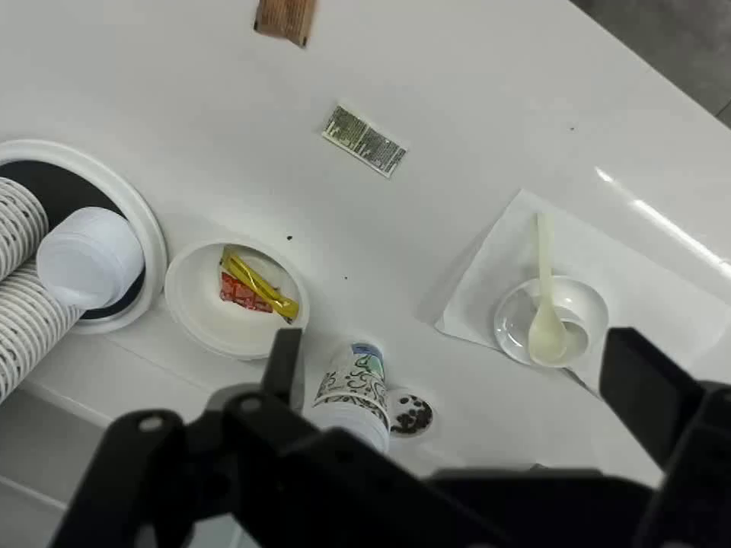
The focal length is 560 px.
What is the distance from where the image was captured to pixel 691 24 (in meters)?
1.148

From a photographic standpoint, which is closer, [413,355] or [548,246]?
[548,246]

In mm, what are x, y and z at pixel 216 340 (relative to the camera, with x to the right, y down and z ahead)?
(-169, 76, 629)

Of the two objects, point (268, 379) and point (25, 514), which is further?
point (25, 514)

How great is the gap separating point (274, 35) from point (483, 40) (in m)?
0.184

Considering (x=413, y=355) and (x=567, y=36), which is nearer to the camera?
(x=567, y=36)

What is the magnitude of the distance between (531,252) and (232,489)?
512mm

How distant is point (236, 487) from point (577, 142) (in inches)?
19.47

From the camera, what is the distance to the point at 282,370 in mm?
131

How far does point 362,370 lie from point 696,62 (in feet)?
3.448

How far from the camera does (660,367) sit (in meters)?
0.134

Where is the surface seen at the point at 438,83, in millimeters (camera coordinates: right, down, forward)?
(65, -173, 508)

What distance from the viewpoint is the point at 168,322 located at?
0.672 m

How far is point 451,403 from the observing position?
0.696 meters

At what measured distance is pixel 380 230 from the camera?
0.586 metres

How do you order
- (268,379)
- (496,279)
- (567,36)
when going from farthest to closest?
(496,279)
(567,36)
(268,379)

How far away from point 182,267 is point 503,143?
34.4cm

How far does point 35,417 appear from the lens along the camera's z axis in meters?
0.727

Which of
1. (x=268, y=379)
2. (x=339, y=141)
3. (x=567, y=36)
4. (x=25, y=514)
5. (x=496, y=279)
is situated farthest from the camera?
(x=25, y=514)

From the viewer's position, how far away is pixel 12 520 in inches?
25.02

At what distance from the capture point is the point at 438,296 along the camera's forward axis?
62.0 cm

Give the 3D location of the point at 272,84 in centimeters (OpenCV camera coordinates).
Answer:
(-8.8, -17.7, 52.1)

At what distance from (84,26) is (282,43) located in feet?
0.612
